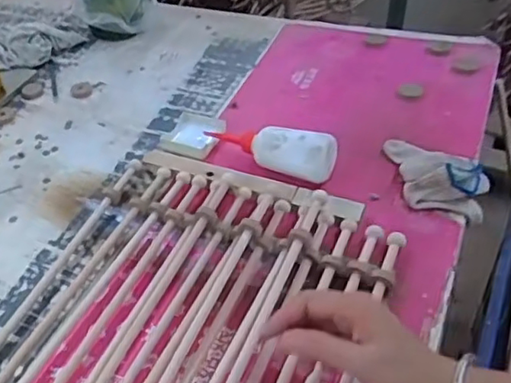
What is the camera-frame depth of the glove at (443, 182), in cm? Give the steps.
Edges: (382, 152), (490, 180)
Real span parallel to the image plane ≈ 13.5 cm
Span in the image = sqrt((490 - 382)^2 + (180 - 152)^2) = 112 px
Focal length ≈ 590 px
Distance from the camera = focal length * real span / span in the image = 590 * 13.5 / 112 = 71.1 cm
